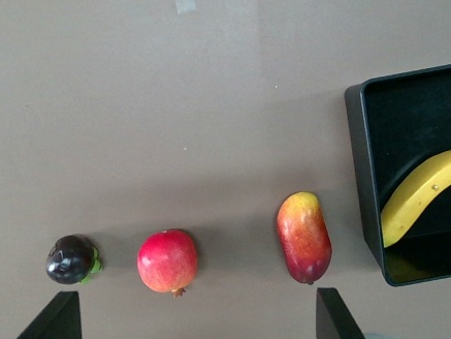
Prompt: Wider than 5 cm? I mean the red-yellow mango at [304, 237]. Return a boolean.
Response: true

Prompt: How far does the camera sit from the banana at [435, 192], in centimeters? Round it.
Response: approx. 50 cm

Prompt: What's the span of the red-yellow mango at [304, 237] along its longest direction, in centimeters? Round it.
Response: approx. 12 cm

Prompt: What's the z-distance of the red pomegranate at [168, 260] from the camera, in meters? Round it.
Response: approx. 0.50 m

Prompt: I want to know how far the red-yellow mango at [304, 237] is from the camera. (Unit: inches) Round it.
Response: approx. 20 in

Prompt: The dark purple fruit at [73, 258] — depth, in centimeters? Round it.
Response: approx. 52 cm

